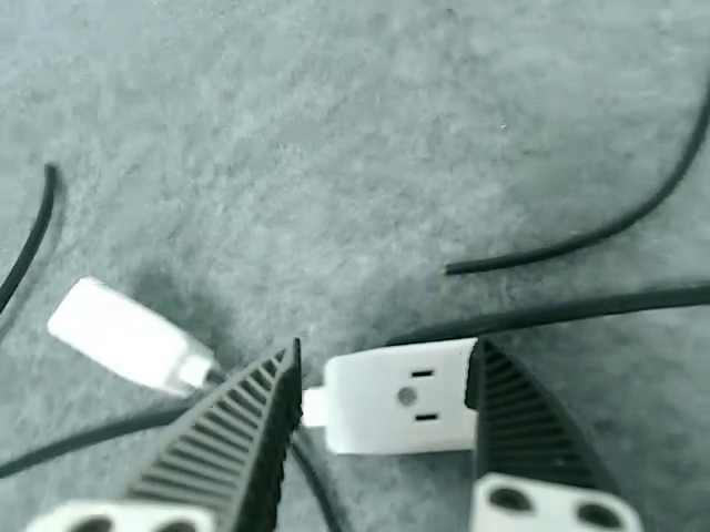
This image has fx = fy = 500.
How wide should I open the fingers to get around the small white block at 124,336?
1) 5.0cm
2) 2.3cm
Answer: 2) 2.3cm
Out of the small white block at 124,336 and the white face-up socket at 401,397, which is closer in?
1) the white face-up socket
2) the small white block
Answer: 1) the white face-up socket
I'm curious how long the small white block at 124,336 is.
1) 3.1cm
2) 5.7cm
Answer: 2) 5.7cm
